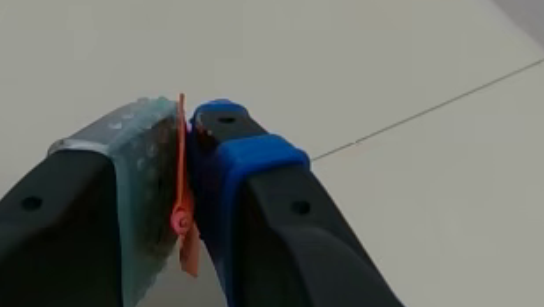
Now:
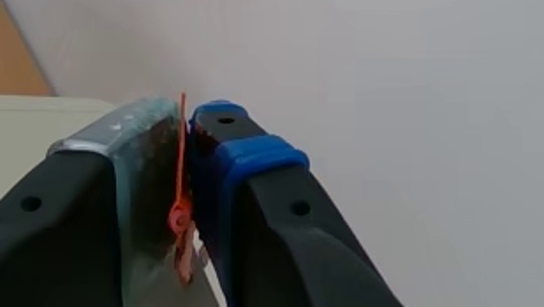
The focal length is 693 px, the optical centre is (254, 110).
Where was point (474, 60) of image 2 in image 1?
out of view
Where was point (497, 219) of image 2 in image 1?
out of view
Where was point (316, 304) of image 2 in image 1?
on the gripper
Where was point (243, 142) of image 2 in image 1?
on the gripper
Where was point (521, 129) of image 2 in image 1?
out of view
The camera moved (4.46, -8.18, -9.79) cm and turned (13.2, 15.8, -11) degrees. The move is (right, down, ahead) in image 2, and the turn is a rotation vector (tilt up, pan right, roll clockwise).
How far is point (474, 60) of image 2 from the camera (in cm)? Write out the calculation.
Match in image 1: out of view, so can't triangulate
Depth by eye ≈ 63.0 cm
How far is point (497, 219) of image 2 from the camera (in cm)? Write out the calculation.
Match in image 1: out of view, so can't triangulate
Depth by eye ≈ 61.7 cm
